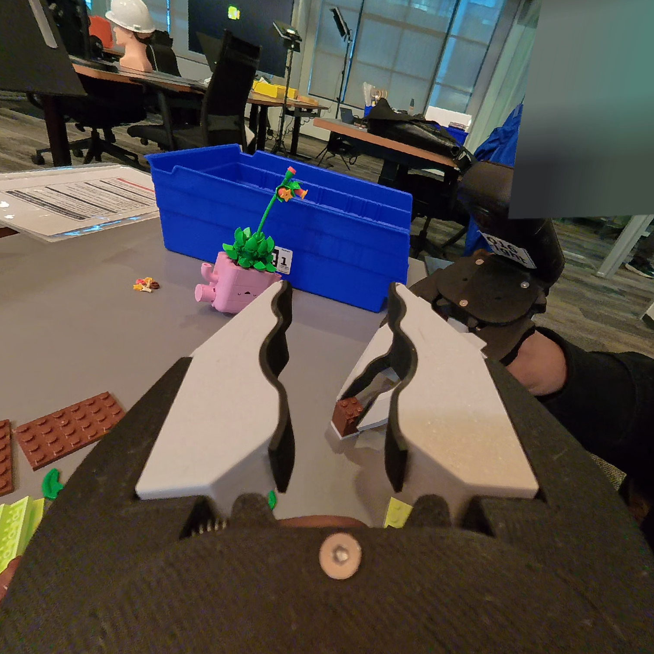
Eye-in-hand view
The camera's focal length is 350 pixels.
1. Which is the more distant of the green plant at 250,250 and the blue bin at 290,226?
The blue bin.
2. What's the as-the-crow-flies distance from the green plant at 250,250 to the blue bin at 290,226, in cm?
7.5 centimeters.
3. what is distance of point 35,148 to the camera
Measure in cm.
274.6 centimeters.
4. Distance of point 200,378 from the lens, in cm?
8.8 centimeters.
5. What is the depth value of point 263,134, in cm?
396.8 centimeters.
